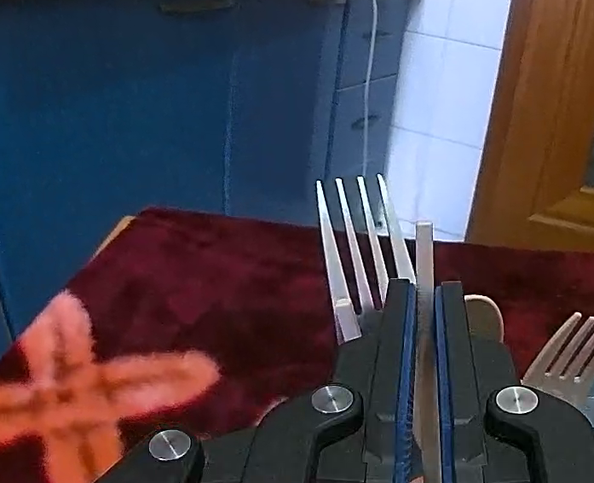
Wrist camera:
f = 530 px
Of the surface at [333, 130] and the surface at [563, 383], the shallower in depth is the surface at [563, 383].
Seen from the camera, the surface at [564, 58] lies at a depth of 44.9 inches.
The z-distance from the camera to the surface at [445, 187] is 61.2 inches.
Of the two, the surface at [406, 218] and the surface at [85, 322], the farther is the surface at [406, 218].
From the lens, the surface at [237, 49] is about 33.0 inches away.
